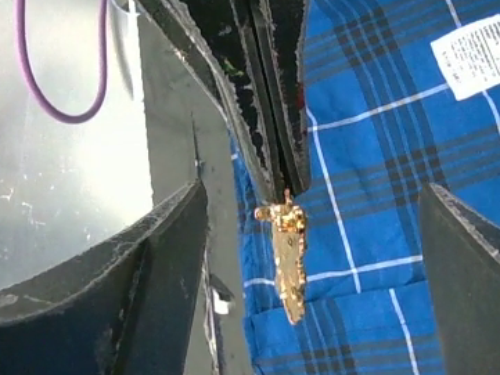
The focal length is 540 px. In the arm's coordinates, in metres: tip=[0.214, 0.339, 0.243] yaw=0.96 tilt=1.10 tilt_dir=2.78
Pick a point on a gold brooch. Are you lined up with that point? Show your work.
Gold brooch: pixel (287, 241)
Spot straight below the gripper: (313, 199)
Offset right in the image ~ 0.001 m
Offset up in the image ~ -0.010 m
Image right, in the arm's axes = (cos(yaw), sin(yaw)) = (cos(0.96), sin(0.96)) = (0.574, 0.819)
Image up, in the arm's axes = (-sin(yaw), cos(yaw)) = (-0.819, 0.574)
Move = offset right * image right + offset up * image up = 0.001 * (0.574, 0.819) + (-0.010) * (-0.819, 0.574) = (0.009, -0.005) m
Goal = tip + move = (0.214, 0.339) + (0.009, -0.005) = (0.223, 0.334) m
Distance to move = sqrt(0.009**2 + (-0.005)**2) = 0.010 m
Lined up (within 0.02 m)? 0.010 < 0.02, so yes
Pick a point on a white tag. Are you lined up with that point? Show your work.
White tag: pixel (478, 57)
Spot straight below the gripper: (313, 199)
Offset right in the image ~ 0.012 m
Offset up in the image ~ 0.098 m
Image right, in the arm's axes = (cos(yaw), sin(yaw)) = (cos(0.96), sin(0.96)) = (0.574, 0.819)
Image up, in the arm's axes = (-sin(yaw), cos(yaw)) = (-0.819, 0.574)
Move = offset right * image right + offset up * image up = 0.012 * (0.574, 0.819) + 0.098 * (-0.819, 0.574) = (-0.073, 0.066) m
Goal = tip + move = (0.214, 0.339) + (-0.073, 0.066) = (0.141, 0.405) m
Distance to move = sqrt((-0.073)**2 + 0.066**2) = 0.098 m
Lined up (within 0.02 m)? 0.098 >= 0.02, so no
